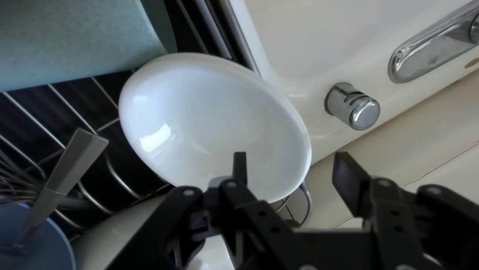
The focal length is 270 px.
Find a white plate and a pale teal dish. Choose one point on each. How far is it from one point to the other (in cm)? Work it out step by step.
White plate: at (209, 112), depth ≈ 18.4 cm
Pale teal dish: at (75, 41), depth ≈ 13.9 cm
Gap across the image ≈ 7.1 cm
Depth gap = 18.4 - 13.9 = 4.5 cm
Distance = √(gap across the image² + depth gap²) = √(7.1² + 4.5²) = 8.4 cm
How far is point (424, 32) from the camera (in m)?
0.354
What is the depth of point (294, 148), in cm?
16.9
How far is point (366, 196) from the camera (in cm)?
12.9
